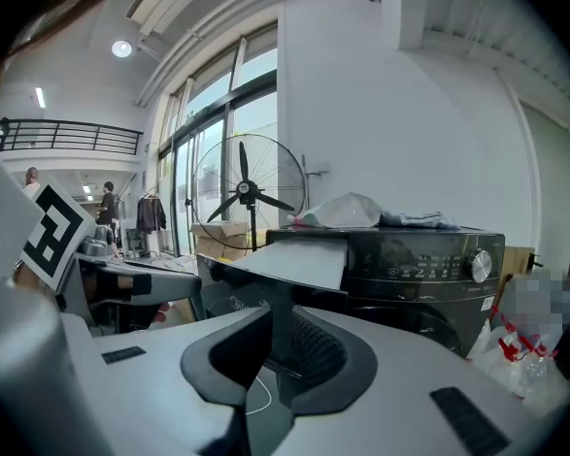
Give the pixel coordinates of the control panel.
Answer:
(434, 267)

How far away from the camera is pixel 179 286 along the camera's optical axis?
123 millimetres

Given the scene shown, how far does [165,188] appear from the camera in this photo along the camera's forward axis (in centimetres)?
255.8

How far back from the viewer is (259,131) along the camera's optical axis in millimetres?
1533

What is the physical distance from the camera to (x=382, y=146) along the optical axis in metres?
0.786

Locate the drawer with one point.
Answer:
(293, 260)

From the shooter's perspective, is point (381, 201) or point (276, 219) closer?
point (381, 201)

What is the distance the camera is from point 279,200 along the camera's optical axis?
964 millimetres

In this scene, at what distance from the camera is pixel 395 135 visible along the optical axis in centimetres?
73.5

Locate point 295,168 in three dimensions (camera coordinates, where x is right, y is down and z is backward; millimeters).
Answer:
(68, -386, -911)

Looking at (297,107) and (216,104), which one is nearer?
(297,107)

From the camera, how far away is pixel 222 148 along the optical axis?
5.438 ft

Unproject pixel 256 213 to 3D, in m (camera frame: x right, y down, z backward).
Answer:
(-0.204, -0.102, -1.052)

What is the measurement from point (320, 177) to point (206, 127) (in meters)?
2.129

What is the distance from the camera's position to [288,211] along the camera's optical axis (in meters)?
0.938

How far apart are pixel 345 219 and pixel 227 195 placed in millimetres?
1656

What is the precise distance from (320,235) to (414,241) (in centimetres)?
17.4

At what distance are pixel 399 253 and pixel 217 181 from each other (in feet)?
6.694

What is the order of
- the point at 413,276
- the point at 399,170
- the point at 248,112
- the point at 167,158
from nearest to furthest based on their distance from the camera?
the point at 413,276, the point at 399,170, the point at 248,112, the point at 167,158
